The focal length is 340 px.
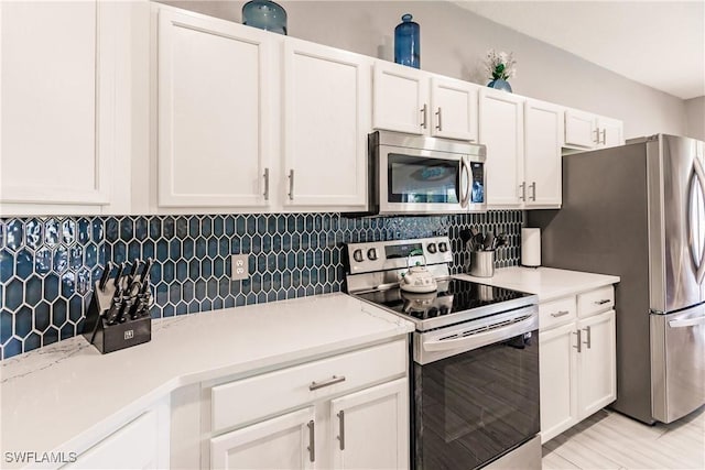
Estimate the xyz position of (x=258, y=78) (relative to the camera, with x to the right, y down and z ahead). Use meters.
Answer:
(-0.39, -0.64, 1.40)

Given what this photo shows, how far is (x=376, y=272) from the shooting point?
1996mm

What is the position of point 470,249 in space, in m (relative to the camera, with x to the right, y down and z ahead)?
(0.86, 0.10, 2.47)

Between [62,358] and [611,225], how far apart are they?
2.98 metres

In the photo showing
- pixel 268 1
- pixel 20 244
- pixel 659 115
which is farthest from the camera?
pixel 659 115

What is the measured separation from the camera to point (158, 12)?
1.21 metres

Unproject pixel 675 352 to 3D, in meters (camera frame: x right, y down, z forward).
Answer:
(2.04, 0.75, 2.14)

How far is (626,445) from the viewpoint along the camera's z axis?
6.59ft

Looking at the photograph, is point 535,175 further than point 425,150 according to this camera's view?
Yes

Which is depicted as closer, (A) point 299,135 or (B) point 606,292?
(A) point 299,135

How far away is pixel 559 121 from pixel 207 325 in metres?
2.64

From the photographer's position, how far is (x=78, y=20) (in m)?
0.93

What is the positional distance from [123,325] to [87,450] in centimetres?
50

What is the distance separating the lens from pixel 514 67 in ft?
9.07

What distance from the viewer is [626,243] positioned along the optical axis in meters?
2.21

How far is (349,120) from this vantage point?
1617 mm

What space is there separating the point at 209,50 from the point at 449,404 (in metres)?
1.73

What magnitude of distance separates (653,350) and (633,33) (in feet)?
8.27

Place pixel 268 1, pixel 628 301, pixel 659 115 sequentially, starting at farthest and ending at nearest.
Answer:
pixel 659 115, pixel 628 301, pixel 268 1

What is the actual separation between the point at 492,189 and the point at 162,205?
1841 millimetres

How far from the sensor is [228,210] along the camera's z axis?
1.37 metres

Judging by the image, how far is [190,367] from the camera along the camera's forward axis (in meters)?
1.02

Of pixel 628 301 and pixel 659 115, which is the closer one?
pixel 628 301
